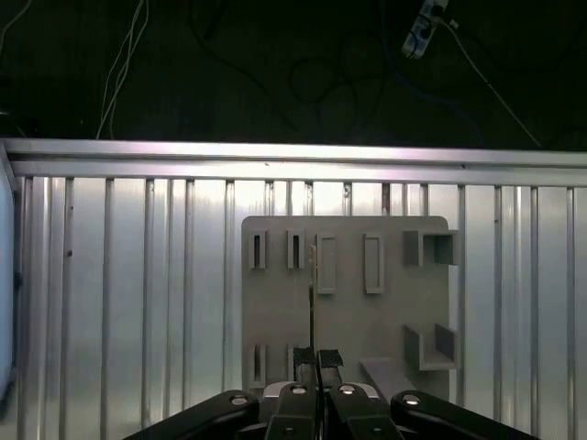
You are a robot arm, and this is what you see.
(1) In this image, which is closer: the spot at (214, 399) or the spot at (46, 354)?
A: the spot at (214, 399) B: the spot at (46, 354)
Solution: A
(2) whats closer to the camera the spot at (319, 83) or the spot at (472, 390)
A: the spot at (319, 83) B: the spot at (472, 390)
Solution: B
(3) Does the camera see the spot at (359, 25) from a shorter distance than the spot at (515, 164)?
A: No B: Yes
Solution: A
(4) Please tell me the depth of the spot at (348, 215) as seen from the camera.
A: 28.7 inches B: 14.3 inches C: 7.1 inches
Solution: B
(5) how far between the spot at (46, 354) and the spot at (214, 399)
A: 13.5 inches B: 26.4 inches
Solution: A
